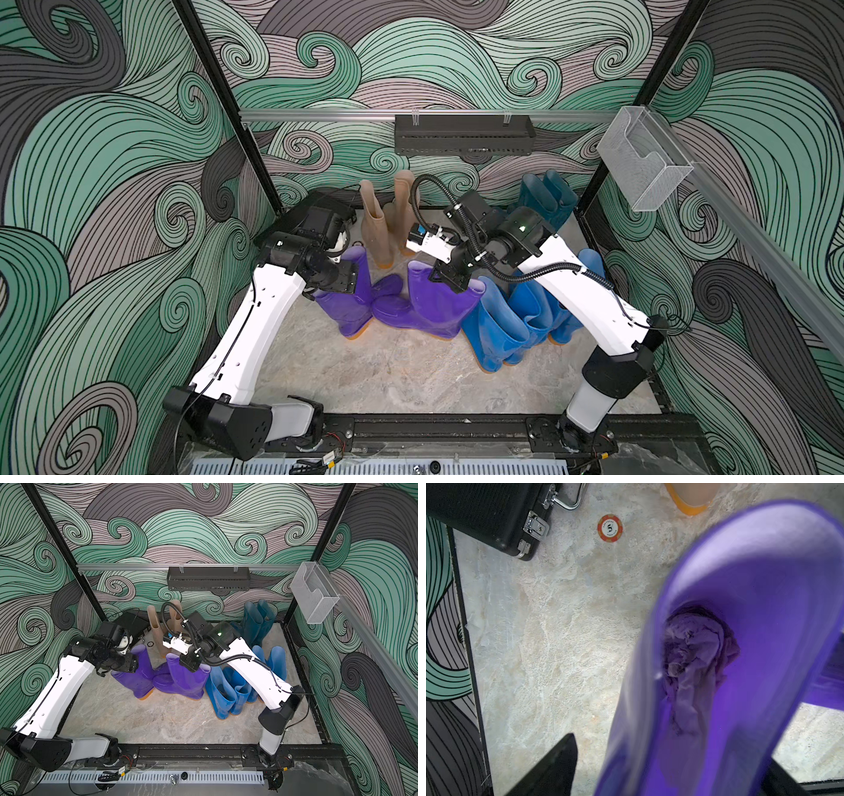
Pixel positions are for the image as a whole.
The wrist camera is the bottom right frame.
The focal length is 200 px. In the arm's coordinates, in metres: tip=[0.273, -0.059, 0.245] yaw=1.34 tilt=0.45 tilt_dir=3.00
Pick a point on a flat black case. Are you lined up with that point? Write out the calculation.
Flat black case: pixel (473, 487)
Where the gripper would land: (662, 653)
Gap right in the image: about -0.252 m
Gap up in the image: about 0.222 m
Image right, in the arm's axes = (cos(yaw), sin(yaw)) = (cos(1.34), sin(1.34)) = (0.229, 0.973)
Image up, in the arm's axes = (-sin(yaw), cos(yaw)) = (-0.973, 0.229)
Move = gap right * image right + gap up * image up = -0.252 * (0.229, 0.973) + 0.222 * (-0.973, 0.229) = (-0.274, -0.194) m
Target = tip + move = (0.273, -0.059) + (-0.274, -0.194) = (-0.001, -0.253) m
Length of the move = sqrt((-0.274)^2 + (-0.194)^2) = 0.336 m
Lined up (within 0.02 m)? 0.336 >= 0.02, so no
